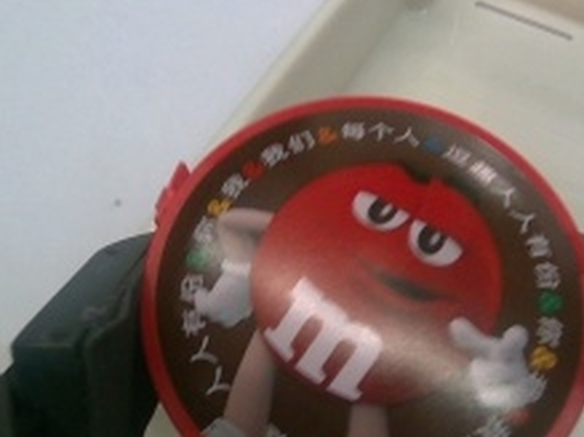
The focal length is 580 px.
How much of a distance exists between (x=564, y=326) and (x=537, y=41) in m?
0.15

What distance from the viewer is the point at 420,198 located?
8.5 cm

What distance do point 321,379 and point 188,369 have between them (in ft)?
0.06

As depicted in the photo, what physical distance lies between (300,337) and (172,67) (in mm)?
160

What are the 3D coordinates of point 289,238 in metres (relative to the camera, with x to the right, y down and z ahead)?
(0.000, 0.003, 0.084)

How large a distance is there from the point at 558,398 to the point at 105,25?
0.21 meters

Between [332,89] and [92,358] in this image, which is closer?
[92,358]

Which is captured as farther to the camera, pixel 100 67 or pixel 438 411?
pixel 100 67

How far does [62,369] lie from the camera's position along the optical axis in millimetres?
67

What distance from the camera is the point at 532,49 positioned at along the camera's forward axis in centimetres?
19.4

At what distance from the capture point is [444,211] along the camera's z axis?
84mm

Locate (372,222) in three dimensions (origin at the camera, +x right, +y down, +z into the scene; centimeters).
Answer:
(1.2, 0.1, 8.4)

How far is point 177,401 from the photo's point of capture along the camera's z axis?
0.08 meters

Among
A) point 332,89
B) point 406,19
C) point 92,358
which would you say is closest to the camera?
point 92,358

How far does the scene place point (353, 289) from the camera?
0.08 metres

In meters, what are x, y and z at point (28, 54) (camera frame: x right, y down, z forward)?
(-0.101, -0.063, 0.227)

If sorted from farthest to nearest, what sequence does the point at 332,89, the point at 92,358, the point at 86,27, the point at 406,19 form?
the point at 86,27, the point at 406,19, the point at 332,89, the point at 92,358

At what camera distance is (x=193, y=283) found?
0.271ft

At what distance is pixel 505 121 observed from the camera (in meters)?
0.18

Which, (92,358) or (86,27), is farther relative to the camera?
(86,27)

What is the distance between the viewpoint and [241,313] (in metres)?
0.08

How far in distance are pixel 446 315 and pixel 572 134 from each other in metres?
0.12

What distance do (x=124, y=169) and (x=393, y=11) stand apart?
104 mm
